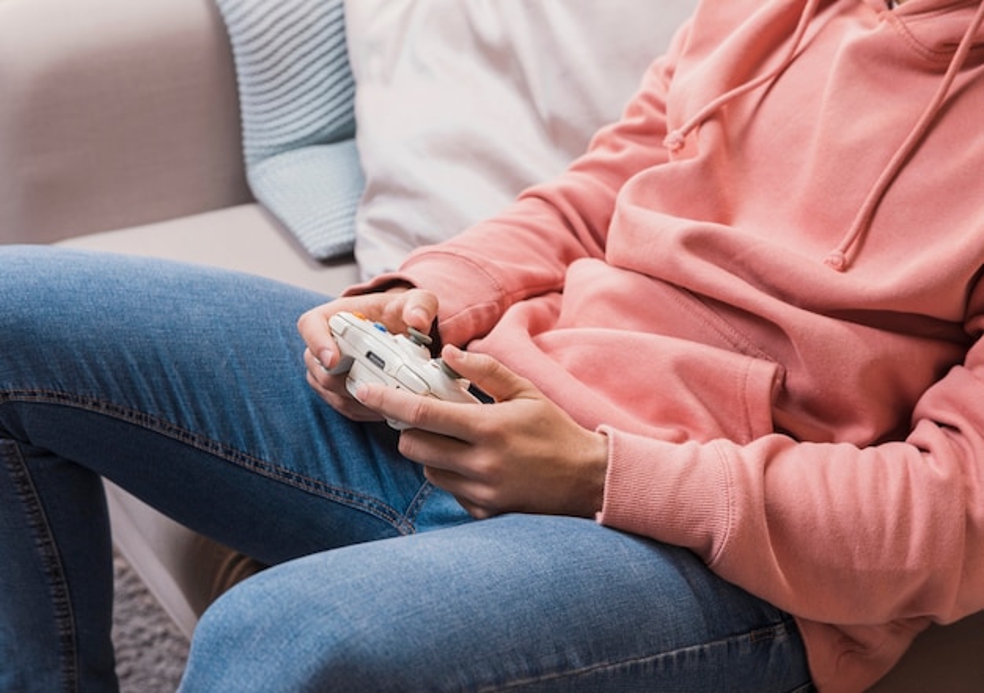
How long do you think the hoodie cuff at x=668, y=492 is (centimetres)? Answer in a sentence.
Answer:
Physically, the hoodie cuff at x=668, y=492 is about 10 cm in length.
